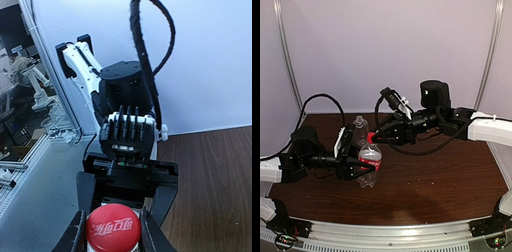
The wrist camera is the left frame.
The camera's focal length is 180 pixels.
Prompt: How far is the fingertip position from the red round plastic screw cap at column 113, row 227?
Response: 0.014 metres.

